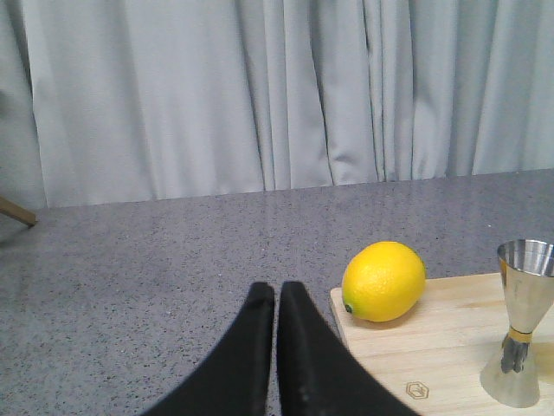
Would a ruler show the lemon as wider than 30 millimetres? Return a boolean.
True
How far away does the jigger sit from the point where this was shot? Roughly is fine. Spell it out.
Three hundred nineteen millimetres
